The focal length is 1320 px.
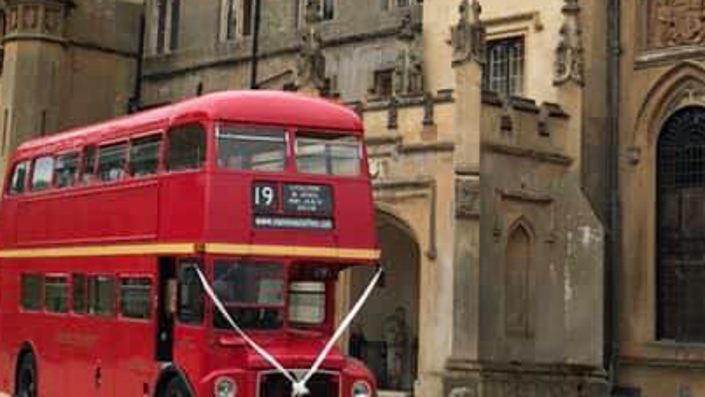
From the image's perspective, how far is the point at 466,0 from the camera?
69.1ft

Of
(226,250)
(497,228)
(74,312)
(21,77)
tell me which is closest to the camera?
(226,250)

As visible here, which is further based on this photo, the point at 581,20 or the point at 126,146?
the point at 581,20

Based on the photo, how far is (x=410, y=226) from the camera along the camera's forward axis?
21.3 m

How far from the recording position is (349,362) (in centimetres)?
1399

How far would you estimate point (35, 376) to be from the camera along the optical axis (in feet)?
57.1

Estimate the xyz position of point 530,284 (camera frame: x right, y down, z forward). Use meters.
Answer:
(2.86, 1.38, 21.60)

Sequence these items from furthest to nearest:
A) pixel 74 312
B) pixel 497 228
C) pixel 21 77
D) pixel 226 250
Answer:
pixel 21 77
pixel 497 228
pixel 74 312
pixel 226 250

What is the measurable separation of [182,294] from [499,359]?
8181 millimetres

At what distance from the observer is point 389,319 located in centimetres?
2575

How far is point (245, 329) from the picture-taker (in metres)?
13.6

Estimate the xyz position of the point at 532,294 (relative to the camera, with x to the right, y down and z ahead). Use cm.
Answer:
(289, 155, 2159)

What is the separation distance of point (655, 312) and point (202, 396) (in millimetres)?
10731

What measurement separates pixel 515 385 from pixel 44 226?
26.1 ft

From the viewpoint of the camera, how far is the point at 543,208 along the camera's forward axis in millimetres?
21857

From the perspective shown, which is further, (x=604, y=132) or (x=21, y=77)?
(x=21, y=77)

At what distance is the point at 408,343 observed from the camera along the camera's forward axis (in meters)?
25.2

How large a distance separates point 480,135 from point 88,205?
278 inches

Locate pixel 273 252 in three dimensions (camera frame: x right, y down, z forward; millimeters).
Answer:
(-815, 562, 13660)

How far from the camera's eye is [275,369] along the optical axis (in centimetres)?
1340

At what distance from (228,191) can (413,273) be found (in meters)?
12.5

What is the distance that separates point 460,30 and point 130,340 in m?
8.46

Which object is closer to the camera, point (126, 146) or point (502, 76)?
point (126, 146)
